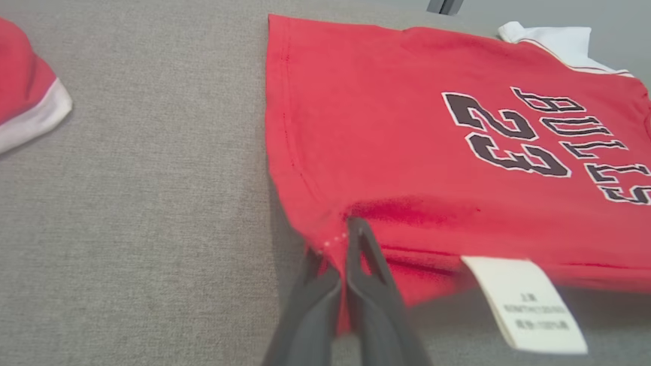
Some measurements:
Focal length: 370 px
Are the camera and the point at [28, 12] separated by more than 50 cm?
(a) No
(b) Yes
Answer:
a
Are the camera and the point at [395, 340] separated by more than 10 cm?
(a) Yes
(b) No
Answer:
b
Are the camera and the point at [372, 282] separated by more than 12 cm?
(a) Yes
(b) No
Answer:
b
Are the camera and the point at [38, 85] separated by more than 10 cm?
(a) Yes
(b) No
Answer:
a
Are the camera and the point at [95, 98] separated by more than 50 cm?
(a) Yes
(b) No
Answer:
b
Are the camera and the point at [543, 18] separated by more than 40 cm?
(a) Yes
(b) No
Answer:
a
